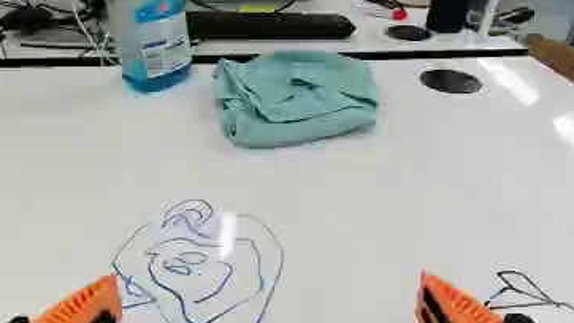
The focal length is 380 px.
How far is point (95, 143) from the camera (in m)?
0.454
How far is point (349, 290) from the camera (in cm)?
28.8
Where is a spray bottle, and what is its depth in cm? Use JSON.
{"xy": [151, 32], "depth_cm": 51.8}
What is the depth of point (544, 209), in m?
0.361
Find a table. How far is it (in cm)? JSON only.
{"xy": [343, 222], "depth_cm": 34.7}
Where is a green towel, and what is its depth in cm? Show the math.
Location: (298, 103)
Opposite edges: (218, 107), (378, 87)
Size in the image = √((378 - 218)² + (107 - 87)²) = 161 px
Physical size ≈ 22.2 cm
Distance from the camera = focal length · physical size / size in the image = 380 · 22.2 / 161 = 52.4 cm
